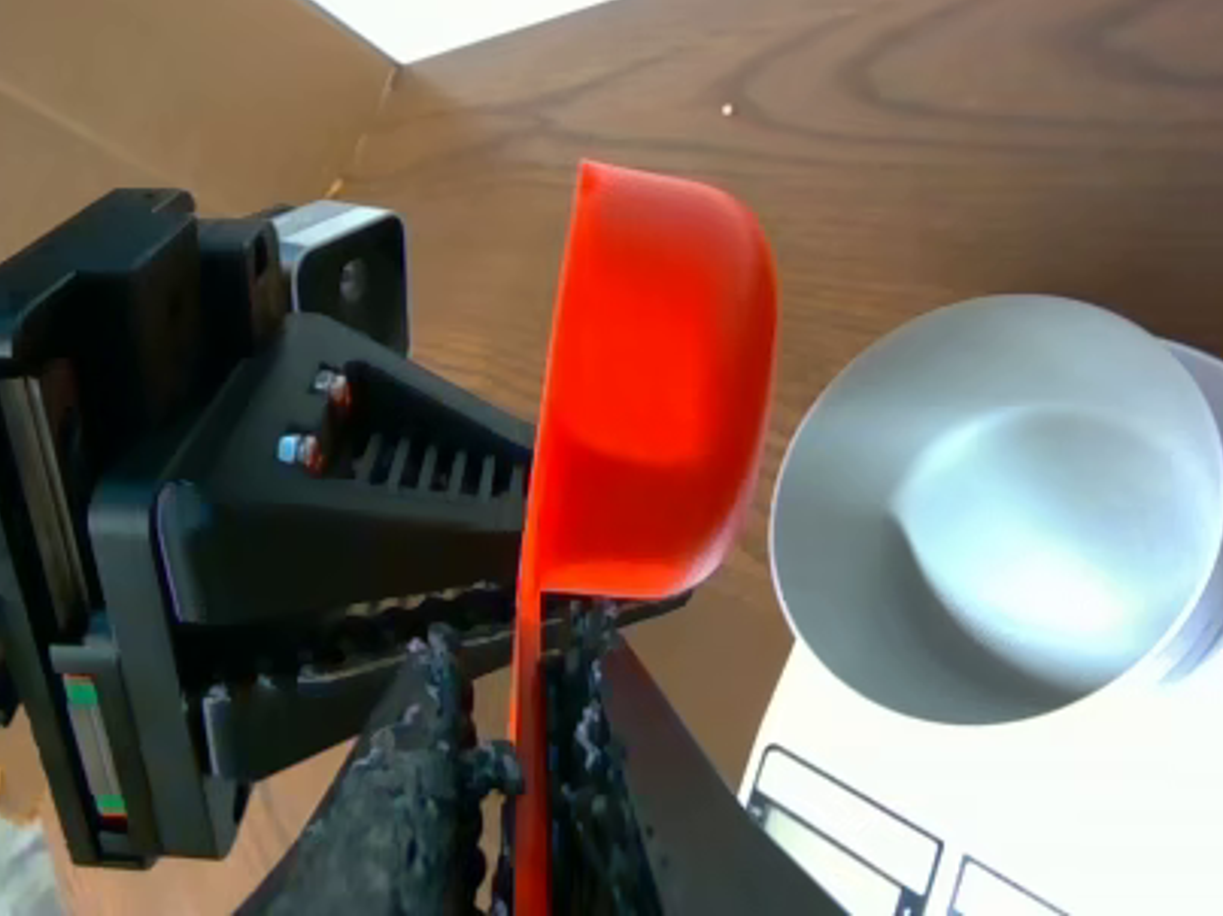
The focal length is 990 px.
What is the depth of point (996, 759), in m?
0.279
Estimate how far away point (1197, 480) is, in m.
0.252
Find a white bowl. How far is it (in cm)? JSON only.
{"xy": [999, 492], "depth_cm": 29.4}
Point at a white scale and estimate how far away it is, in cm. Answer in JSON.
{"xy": [1169, 799], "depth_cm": 24.5}
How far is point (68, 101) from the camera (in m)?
0.856
